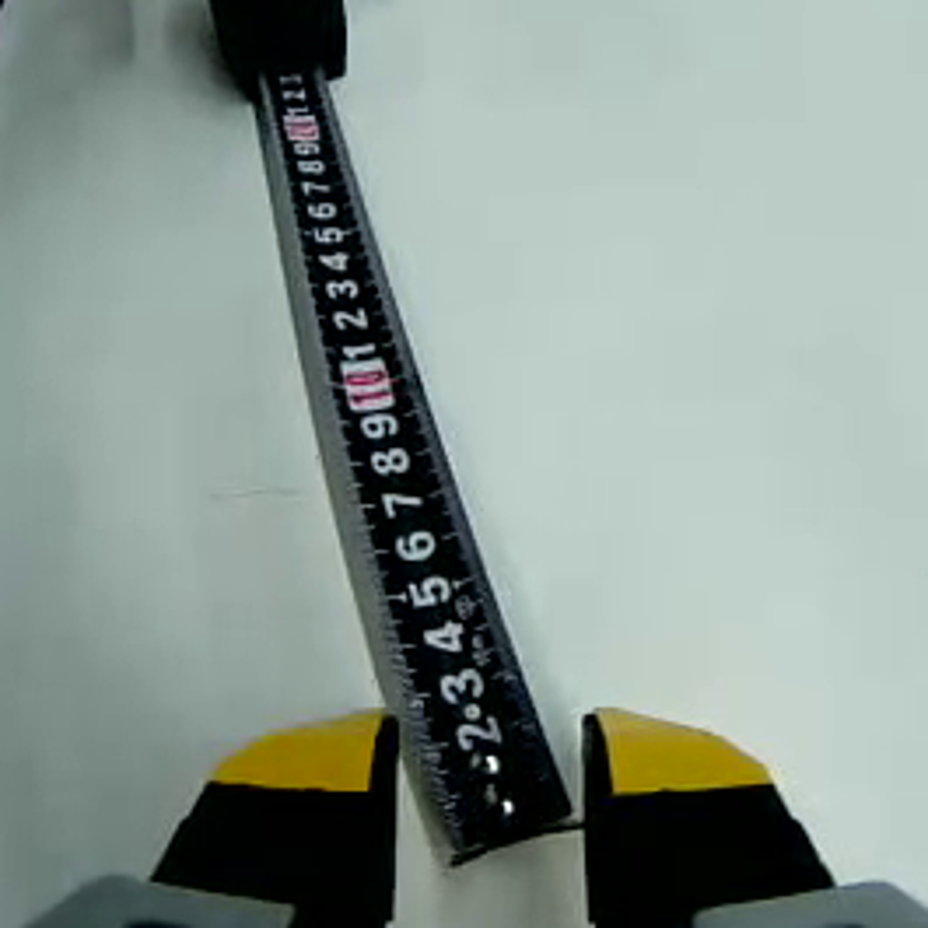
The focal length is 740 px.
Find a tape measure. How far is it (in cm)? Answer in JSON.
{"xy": [453, 674], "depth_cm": 13.4}
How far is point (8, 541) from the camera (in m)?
0.159
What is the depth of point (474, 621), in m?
0.141
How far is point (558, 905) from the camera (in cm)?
11.9
